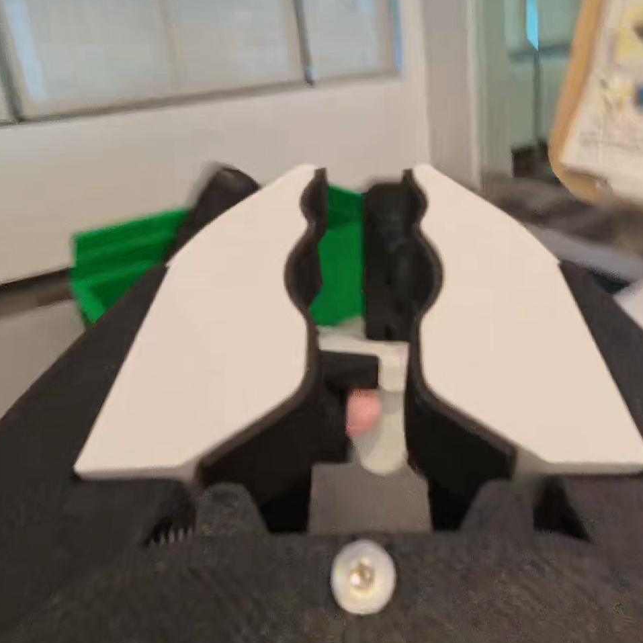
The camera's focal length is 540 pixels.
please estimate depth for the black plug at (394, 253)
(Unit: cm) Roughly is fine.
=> 25 centimetres
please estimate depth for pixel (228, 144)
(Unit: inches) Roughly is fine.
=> 116 inches
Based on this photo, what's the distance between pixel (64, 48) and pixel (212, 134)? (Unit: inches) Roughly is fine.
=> 31 inches
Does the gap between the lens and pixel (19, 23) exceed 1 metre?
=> yep
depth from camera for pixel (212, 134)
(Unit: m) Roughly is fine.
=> 2.87 metres
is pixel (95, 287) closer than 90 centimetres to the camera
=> yep
